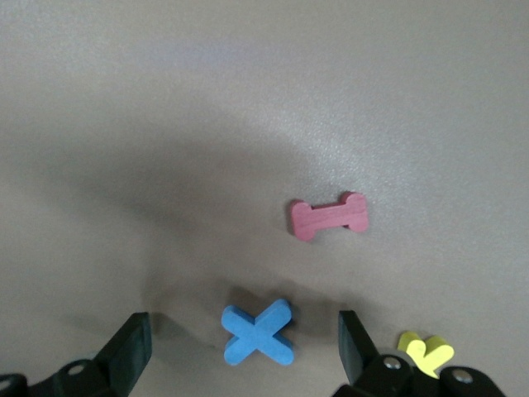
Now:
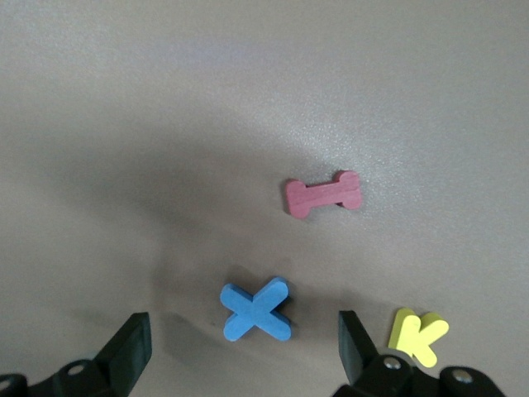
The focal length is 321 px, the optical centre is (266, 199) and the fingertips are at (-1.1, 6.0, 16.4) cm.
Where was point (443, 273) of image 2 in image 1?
[448, 296]
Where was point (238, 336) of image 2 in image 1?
[239, 360]
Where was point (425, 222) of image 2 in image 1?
[431, 244]
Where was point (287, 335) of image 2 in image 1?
[289, 359]
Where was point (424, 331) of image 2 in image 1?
[429, 356]
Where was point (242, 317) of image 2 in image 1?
[243, 340]
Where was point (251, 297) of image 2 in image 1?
[252, 320]
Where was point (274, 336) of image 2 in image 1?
[276, 360]
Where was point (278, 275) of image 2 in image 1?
[280, 296]
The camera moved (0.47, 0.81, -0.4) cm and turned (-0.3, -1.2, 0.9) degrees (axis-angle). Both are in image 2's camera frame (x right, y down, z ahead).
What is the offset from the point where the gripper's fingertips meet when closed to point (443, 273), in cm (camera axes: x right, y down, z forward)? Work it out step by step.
Match in image 1: (448, 296)
Lens distortion: small
Without the rotation = (448, 296) rotated by (0.3, 1.2, -0.9) degrees = (458, 292)
Shift in y = 292 - 273 = 19 px
Pixels from centre = 292 - 199 = 93 px
Depth = (focal length · move down - pixels from centre · move ahead) / shift = (321 · 0.81 - 93 · (-0.4)) / 19 = (260.01 - (-37.2)) / 19 = 297.21 / 19 = 15.6 cm
Right of the camera = (x - centre x) · depth / focal length = (443 - 266) · 15.6 / 321 = 8.6 cm
Down from the camera = (y - centre y) · depth / focal length = (273 - 199) · 15.6 / 321 = 3.6 cm
Offset = (right, down, depth) - fingertips = (8.6, 3.6, 15.6) - (-1.1, 6.0, 16.4) = (9.7, -2.4, -0.8) cm
If I closed now, would that point be between the fingertips? no
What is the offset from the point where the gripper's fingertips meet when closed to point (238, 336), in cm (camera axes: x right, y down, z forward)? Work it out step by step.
Match in image 1: (239, 360)
Lens distortion: small
Without the rotation = (239, 360) rotated by (0.3, 1.2, -0.9) degrees = (248, 358)
Shift in y = 358 - 336 = 22 px
Pixels from centre = 358 - 199 = 159 px
Depth = (focal length · move down - pixels from centre · move ahead) / shift = (321 · 0.81 - 159 · (-0.4)) / 22 = (260.01 - (-63.6)) / 22 = 323.61 / 22 = 14.7 cm
Right of the camera = (x - centre x) · depth / focal length = (238 - 266) · 14.7 / 321 = -1.3 cm
Down from the camera = (y - centre y) · depth / focal length = (336 - 199) · 14.7 / 321 = 6.3 cm
Offset = (right, down, depth) - fingertips = (-1.3, 6.3, 14.7) - (-1.1, 6.0, 16.4) = (-0.2, 0.3, -1.7) cm
If I closed now, would that point be between the fingertips? yes
